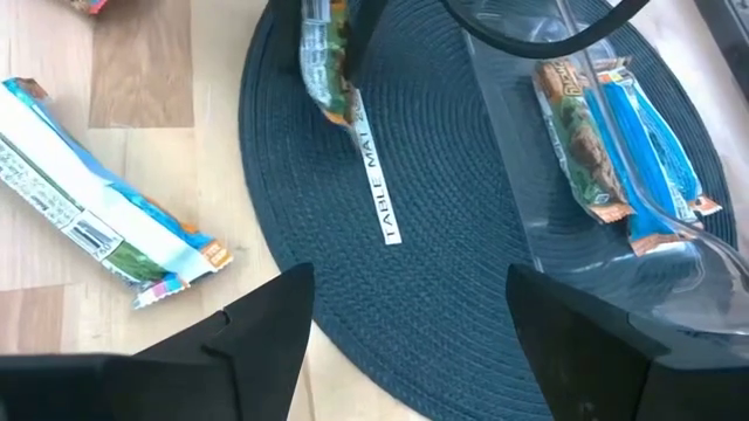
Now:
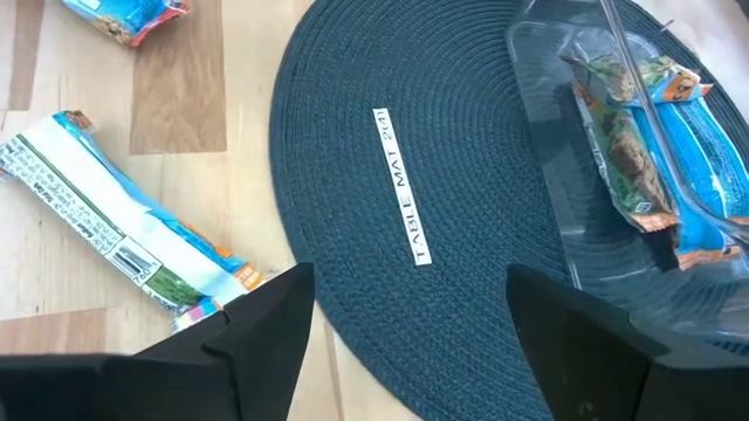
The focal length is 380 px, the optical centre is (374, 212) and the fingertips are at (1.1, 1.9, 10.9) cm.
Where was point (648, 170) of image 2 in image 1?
[605, 162]
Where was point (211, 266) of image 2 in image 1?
[176, 242]
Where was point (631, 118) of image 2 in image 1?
[588, 111]
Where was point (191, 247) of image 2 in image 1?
[155, 222]
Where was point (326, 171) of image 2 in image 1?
[296, 151]
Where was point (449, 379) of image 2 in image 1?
[417, 355]
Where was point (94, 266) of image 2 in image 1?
[49, 240]
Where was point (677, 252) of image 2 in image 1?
[631, 238]
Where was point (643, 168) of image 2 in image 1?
[600, 161]
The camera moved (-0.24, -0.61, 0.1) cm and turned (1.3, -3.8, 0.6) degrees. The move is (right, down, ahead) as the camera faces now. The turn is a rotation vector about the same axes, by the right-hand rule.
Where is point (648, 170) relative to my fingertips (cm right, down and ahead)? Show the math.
In image 1: (605, 162)
Lens distortion: small
Without the rotation = (605, 162) rotated by (-1.3, 3.8, -0.6) degrees = (640, 166)
Disparity in x = 640 - 648 = -8 px, too small to triangulate
Estimated depth ≈ 21.9 cm
Right of the camera ≈ 16.1 cm
Down from the camera ≈ -2.5 cm
Offset = (right, down, depth) - fingertips = (16.1, -2.5, 21.9) - (1.1, 1.9, 10.9) = (15.0, -4.4, 11.0) cm
Between the fingers? no
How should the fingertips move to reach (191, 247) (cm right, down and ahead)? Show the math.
In image 1: (155, 222)
Lens distortion: small
Without the rotation = (155, 222) rotated by (-1.3, 3.8, -0.6) degrees = (187, 232)
Disparity in y = 232 - 247 = -15 px
Pixels from centre = 232 - 212 = 20 px
Depth = (focal length * move down - pixels from centre * move ahead) / disparity = (380 * (-0.61) - 20 * 0.1) / (-15) = (-231.8 - 2) / (-15) = -233.8 / (-15) = 15.6 cm
Right of the camera = (x - centre x) * depth / focal length = (191 - 374) * 15.6 / 380 = -7.5 cm
Down from the camera = (y - centre y) * depth / focal length = (247 - 212) * 15.6 / 380 = 1.4 cm
Offset = (right, down, depth) - fingertips = (-7.5, 1.4, 15.6) - (1.1, 1.9, 10.9) = (-8.6, -0.5, 4.7) cm
Between the fingers? no
